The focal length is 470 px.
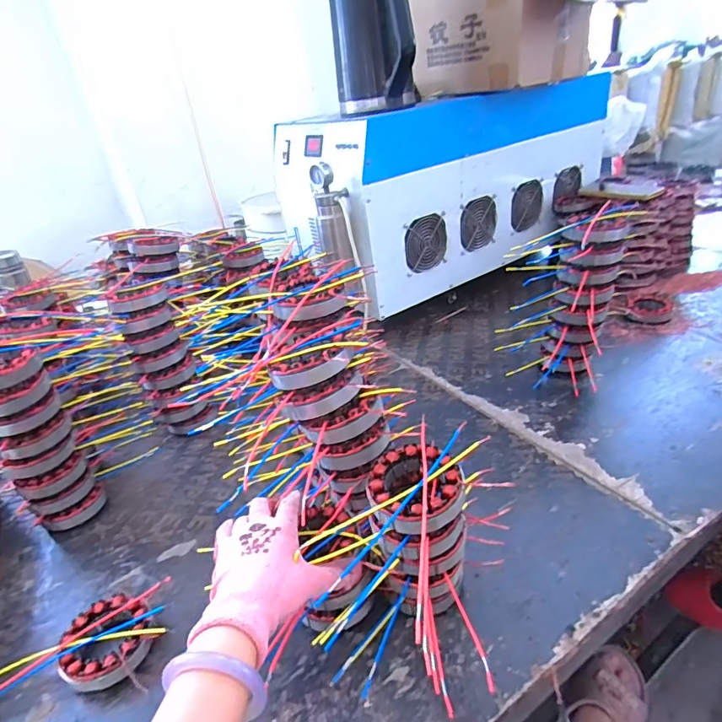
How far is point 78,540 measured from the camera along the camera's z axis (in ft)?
2.070

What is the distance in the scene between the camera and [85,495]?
0.655 metres

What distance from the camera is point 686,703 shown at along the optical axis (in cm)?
83.8

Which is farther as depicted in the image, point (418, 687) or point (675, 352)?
point (675, 352)

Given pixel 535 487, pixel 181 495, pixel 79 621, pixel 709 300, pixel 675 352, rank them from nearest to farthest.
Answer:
pixel 79 621
pixel 535 487
pixel 181 495
pixel 675 352
pixel 709 300

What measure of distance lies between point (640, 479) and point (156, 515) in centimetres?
63.4

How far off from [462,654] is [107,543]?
46.1 cm

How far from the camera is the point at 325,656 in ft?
1.498

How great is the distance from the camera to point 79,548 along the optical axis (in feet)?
2.026

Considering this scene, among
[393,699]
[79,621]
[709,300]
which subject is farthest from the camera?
[709,300]

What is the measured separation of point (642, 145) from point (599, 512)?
1.974 metres

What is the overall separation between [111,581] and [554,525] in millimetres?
524

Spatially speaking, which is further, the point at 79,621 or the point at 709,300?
the point at 709,300

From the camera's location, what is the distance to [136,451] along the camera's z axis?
77.7 centimetres

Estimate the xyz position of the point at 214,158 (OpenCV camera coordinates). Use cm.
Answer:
(-46.0, -63.5, 149.0)

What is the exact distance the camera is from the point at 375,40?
825mm

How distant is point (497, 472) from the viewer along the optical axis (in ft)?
2.104

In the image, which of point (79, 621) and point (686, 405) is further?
point (686, 405)

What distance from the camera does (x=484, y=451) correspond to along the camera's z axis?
2.207ft

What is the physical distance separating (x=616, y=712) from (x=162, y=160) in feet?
5.413

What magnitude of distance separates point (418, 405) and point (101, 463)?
1.691ft

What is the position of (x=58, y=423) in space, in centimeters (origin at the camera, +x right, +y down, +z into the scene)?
(-38.3, 8.0, 60.1)

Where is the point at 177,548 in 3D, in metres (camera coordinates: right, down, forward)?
(-0.229, 0.234, 0.592)
